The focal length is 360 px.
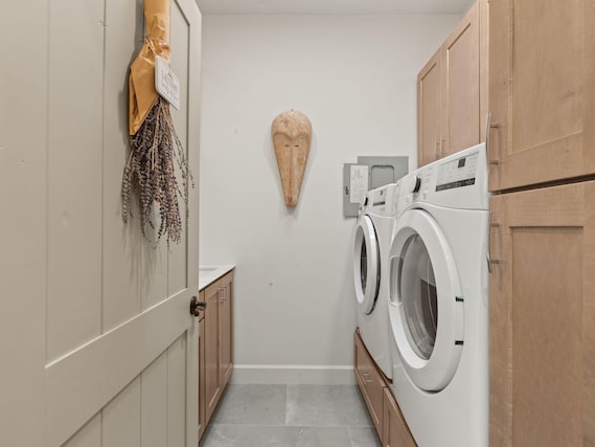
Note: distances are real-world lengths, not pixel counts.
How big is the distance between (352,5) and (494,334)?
7.84 feet

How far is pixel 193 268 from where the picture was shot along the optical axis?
3.97 ft

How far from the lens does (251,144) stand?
2.60m

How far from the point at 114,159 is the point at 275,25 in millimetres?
2282

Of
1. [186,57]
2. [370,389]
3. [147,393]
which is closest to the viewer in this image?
[147,393]

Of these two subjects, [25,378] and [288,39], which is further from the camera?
[288,39]

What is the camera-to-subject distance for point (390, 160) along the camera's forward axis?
2576 mm

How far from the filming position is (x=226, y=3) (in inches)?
95.7

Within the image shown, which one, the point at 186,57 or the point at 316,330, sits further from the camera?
the point at 316,330

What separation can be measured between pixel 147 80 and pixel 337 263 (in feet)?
6.66

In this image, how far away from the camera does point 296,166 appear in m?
2.53

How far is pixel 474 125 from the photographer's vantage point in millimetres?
1741

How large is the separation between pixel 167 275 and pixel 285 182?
5.36 feet

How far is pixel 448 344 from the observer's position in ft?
3.07

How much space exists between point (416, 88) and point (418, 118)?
0.74ft

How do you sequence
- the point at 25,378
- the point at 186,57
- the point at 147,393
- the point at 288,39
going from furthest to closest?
the point at 288,39, the point at 186,57, the point at 147,393, the point at 25,378

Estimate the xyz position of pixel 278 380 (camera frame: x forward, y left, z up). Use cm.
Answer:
(257, 14, -113)

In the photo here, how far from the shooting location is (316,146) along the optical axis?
2.59 metres

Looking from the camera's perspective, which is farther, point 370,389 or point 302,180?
point 302,180

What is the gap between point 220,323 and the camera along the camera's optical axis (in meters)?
2.12

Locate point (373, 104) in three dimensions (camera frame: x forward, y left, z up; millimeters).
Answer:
(2584, -553, 865)

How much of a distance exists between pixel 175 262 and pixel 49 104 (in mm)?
602

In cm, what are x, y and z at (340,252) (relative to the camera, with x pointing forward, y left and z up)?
(259, -31, -21)
